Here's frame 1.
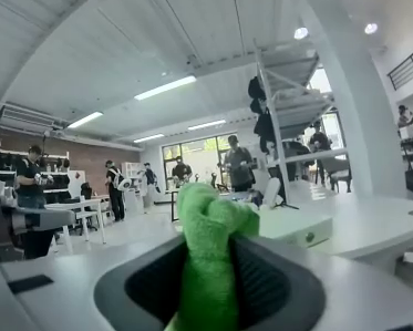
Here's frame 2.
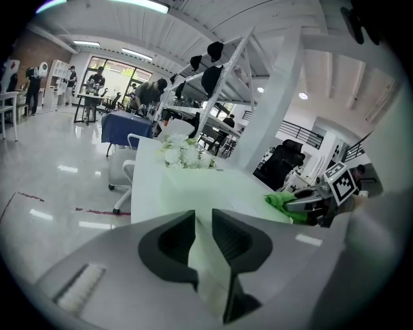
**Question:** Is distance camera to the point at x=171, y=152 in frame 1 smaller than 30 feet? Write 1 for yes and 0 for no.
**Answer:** 1

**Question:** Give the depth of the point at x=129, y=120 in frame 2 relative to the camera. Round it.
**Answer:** Roughly 3 feet.

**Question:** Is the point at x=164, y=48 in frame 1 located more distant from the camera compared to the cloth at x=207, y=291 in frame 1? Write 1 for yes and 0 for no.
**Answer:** 1

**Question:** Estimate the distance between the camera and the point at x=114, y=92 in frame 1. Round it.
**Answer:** Roughly 10 feet.

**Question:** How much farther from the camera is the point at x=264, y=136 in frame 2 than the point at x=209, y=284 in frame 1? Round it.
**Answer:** 2 feet.

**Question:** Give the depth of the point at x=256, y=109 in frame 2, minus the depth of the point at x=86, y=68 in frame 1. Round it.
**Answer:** -4 feet.

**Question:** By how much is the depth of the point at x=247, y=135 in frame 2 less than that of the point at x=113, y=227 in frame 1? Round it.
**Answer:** 9 feet.

